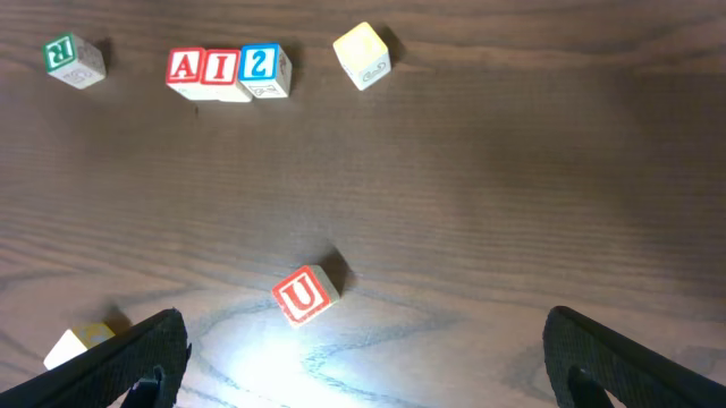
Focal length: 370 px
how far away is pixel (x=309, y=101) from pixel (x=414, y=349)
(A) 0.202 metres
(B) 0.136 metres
(A)
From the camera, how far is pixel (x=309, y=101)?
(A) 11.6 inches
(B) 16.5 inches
(A)
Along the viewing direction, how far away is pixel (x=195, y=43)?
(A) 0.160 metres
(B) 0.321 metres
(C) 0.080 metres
(B)
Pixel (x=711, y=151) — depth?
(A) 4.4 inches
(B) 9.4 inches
(B)
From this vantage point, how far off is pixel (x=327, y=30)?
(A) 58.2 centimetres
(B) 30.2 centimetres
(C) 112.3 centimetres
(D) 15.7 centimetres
(B)
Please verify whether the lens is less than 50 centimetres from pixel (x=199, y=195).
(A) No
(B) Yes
(B)
